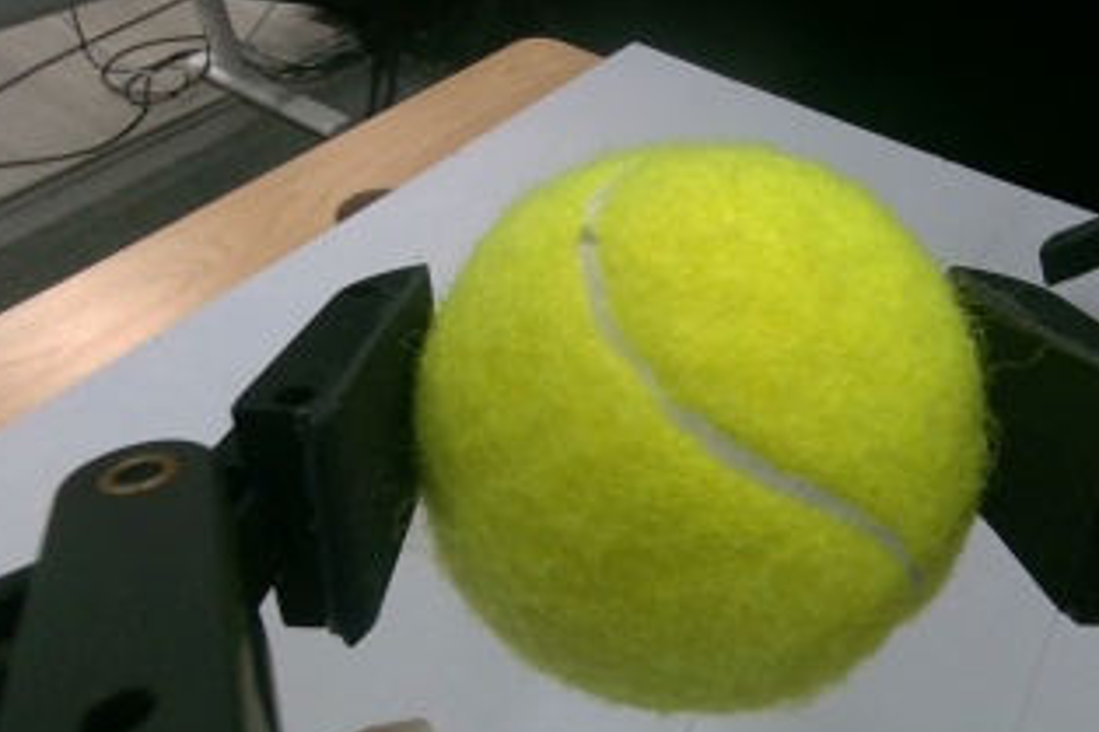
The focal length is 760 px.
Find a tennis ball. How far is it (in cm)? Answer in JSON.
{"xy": [701, 404], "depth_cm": 7.4}
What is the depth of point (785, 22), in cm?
112.9
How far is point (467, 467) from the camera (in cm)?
8.5
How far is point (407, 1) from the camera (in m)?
1.74
